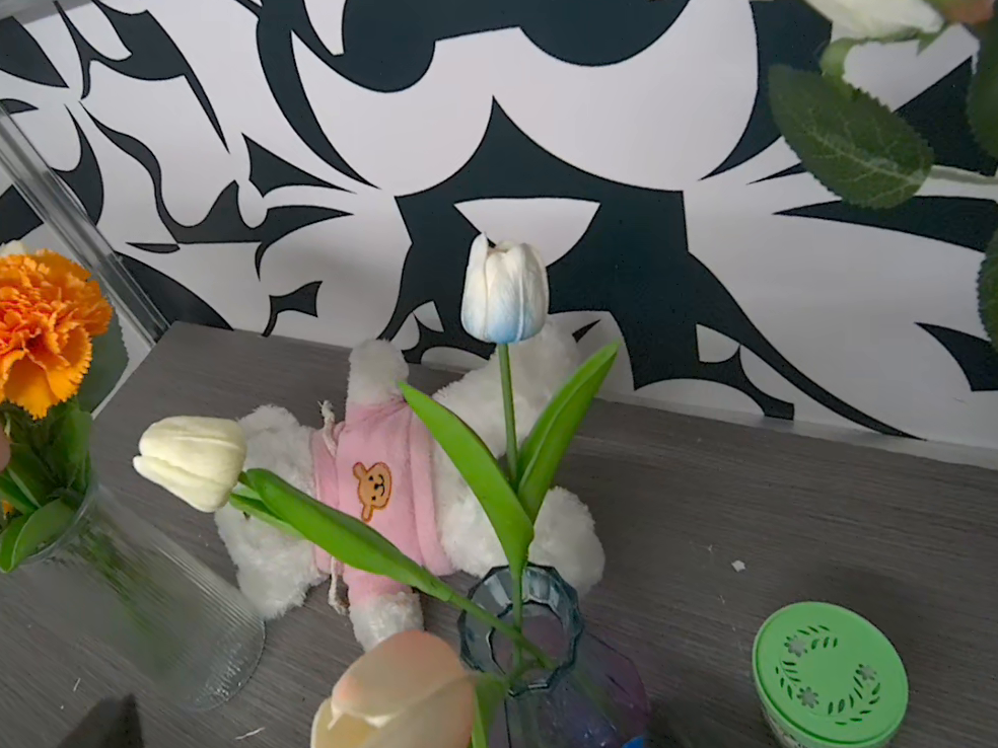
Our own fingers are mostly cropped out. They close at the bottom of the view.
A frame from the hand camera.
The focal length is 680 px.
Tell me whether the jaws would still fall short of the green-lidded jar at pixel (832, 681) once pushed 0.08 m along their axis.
Yes.
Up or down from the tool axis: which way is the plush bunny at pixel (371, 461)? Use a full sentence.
For pointing at the plush bunny at pixel (371, 461), the required vertical shift in gripper coordinates is down.
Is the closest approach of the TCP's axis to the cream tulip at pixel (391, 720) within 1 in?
No.
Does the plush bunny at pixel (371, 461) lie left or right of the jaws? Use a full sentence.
From the hand's current position, the plush bunny at pixel (371, 461) is to the left.
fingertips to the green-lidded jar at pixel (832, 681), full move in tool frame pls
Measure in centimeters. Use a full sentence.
The TCP reaches the green-lidded jar at pixel (832, 681) after a tool-frame translation of 20.5 cm to the right, 20.7 cm down and 17.4 cm forward.
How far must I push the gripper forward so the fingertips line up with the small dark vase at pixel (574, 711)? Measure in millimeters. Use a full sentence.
Ignoring sideways offset, the small dark vase at pixel (574, 711) is ahead of the fingertips along the tool axis by 155 mm.
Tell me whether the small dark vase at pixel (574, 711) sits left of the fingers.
No.
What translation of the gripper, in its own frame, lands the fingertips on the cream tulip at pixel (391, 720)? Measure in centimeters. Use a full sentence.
Measured from the fingertips in the end effector's frame, the cream tulip at pixel (391, 720) lies 0.8 cm to the left, 5.6 cm down and 4.2 cm forward.
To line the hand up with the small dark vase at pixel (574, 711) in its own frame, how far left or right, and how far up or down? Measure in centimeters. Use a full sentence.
In gripper coordinates, pointing the fingers straight at the small dark vase at pixel (574, 711) calls for a shift of 7.1 cm to the right and 20.4 cm down.
